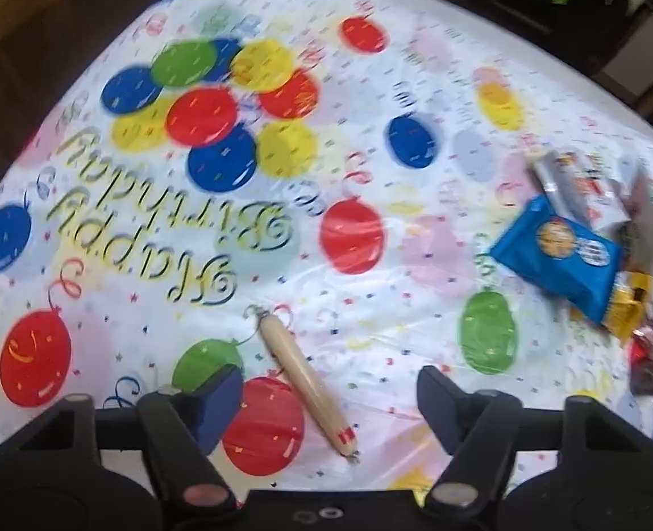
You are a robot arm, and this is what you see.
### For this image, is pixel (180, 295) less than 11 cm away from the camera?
no

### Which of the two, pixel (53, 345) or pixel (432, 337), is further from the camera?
pixel (432, 337)

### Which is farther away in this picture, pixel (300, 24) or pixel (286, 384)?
pixel (300, 24)

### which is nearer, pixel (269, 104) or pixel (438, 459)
pixel (438, 459)

